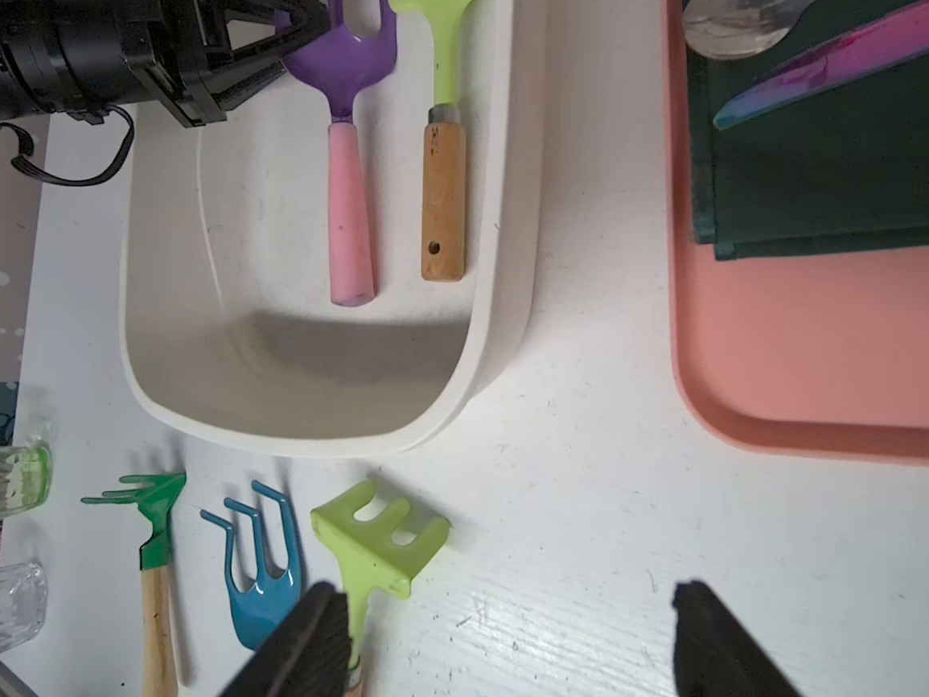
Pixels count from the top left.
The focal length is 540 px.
Moving your eyes downward from the top of the picture, which do you hit first: the purple rake at pixel 349,197 or the light green rake at pixel 444,73?

the light green rake

Ranking the objects by how close they appear to the image's bottom edge, closest first, does the light green rake at pixel 444,73 rank above the purple rake at pixel 349,197?

no

